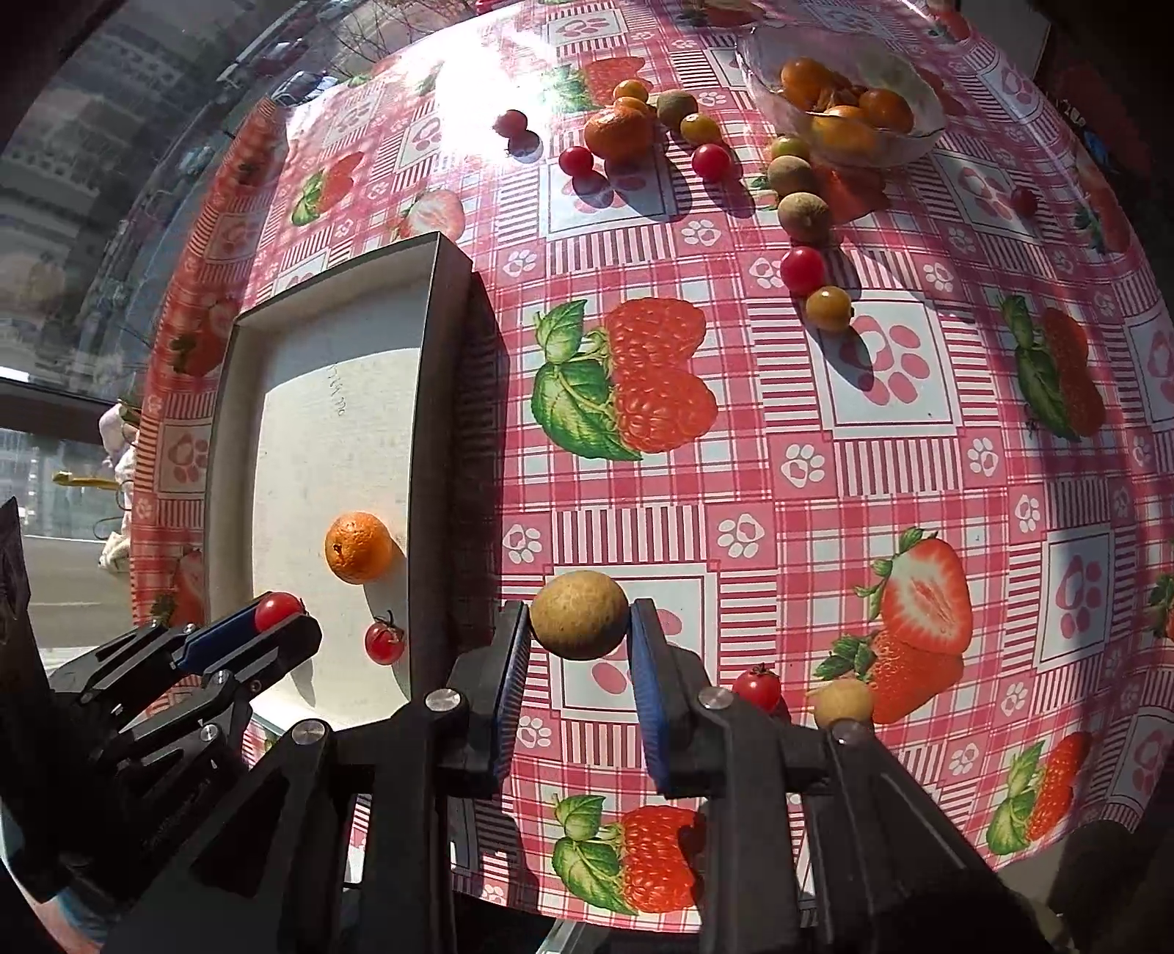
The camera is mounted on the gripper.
- If the robot picked up the tray at 330,439, which horizontal direction would it need to carry it to reach the mandarin?
= right
- From the camera's view, compared with the tray at 330,439, is the tan round fruit at 578,616 right or left?
= right
- Judging by the photo, is the red tomato at 757,685 more to the left or more to the right than the tray at 330,439?
= right
